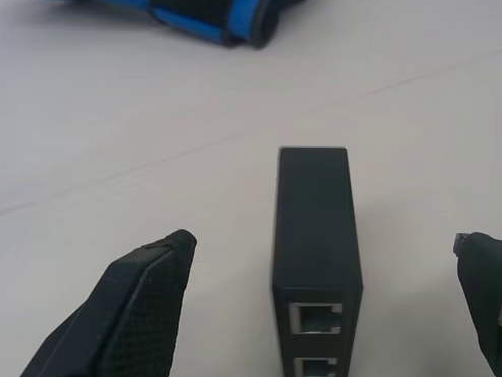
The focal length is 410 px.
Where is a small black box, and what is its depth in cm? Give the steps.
Pixel: (317, 272)
Edge pixels: (272, 267), (360, 267)
Apparent size = 360 - 272 = 88 px
Actual size ≈ 1.9 cm
Distance = focal length * actual size / apparent size = 410 * 1.9 / 88 = 8.9 cm
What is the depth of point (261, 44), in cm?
25.9
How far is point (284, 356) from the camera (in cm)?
10.2
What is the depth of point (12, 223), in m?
0.175
